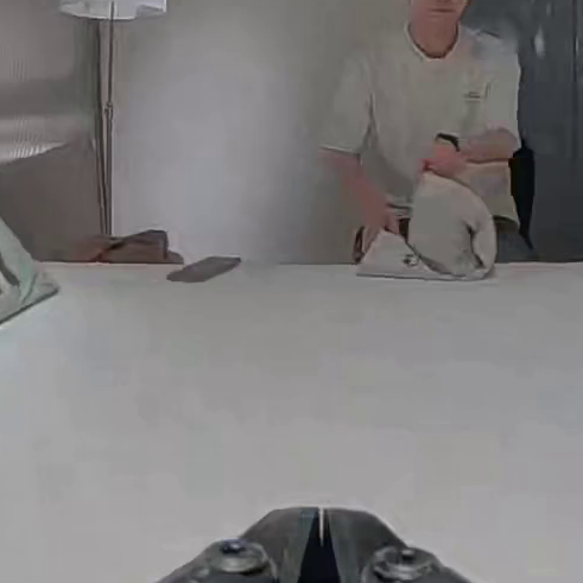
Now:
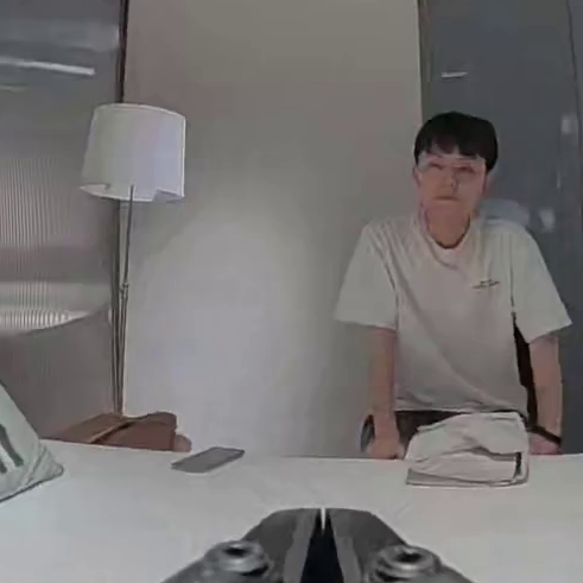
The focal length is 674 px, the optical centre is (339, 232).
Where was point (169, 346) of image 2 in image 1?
[156, 159]
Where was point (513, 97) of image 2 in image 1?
out of view
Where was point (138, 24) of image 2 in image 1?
out of view
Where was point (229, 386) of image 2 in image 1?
[219, 195]
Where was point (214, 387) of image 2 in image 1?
[204, 197]
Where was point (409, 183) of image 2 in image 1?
out of view
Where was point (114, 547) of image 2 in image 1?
[116, 358]
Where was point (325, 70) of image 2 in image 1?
out of view
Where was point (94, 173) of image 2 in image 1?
out of view
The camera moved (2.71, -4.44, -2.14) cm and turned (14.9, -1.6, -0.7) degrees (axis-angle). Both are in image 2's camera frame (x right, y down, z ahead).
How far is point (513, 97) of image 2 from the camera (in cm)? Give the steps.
Match in image 1: out of view, so can't triangulate
Depth by eye ≈ 287.1 cm
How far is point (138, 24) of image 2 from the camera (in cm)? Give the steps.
Match in image 1: out of view, so can't triangulate
Depth by eye ≈ 298.9 cm
